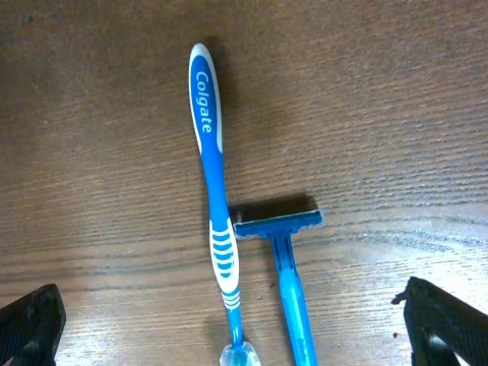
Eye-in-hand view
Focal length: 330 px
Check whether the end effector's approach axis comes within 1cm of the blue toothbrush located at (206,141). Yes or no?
no
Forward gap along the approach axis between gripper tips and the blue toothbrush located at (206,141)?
about 7.0cm
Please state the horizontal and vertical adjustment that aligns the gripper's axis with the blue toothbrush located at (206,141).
left: 0.7cm; up: 2.6cm
